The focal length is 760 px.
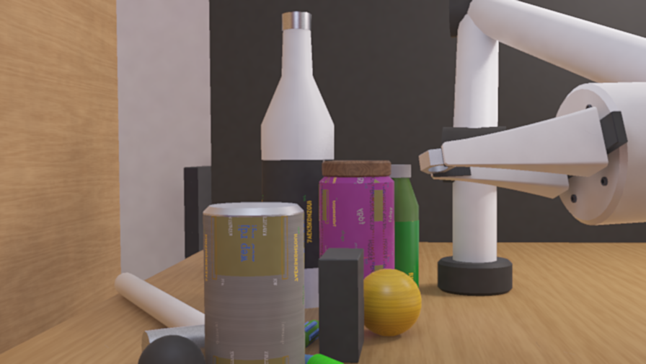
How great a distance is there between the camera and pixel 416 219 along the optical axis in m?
0.79

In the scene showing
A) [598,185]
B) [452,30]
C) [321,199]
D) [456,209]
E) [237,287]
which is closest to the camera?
[598,185]

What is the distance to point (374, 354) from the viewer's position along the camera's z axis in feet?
1.94

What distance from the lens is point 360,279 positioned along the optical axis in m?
0.58

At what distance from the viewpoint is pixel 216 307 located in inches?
18.89

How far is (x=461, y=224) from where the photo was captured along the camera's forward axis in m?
0.85

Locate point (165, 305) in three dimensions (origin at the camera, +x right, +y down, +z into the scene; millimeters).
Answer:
(-140, 109, 678)

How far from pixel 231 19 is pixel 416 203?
68.6 centimetres

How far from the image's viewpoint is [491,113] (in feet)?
2.84

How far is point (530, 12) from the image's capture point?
0.81 m

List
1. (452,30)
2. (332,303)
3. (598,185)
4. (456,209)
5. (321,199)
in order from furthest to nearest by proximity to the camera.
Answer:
(452,30) > (456,209) > (321,199) > (332,303) > (598,185)

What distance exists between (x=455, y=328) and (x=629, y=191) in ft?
1.02

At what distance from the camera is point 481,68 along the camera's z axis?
0.89 m

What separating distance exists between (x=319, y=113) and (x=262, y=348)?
35.0 cm

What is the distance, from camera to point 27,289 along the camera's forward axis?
104.0 cm

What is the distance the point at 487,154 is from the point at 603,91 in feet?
0.24

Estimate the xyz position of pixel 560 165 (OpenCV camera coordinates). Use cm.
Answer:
(12.3, -0.8, 39.5)

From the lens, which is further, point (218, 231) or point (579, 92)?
point (218, 231)

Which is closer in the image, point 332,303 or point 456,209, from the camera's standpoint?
point 332,303

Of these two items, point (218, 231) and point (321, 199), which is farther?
point (321, 199)

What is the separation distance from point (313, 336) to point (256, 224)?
18.0 cm

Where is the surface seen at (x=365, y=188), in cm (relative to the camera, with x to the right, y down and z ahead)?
(3.9, 0.6, 69.6)

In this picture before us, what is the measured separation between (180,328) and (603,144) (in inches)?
13.08
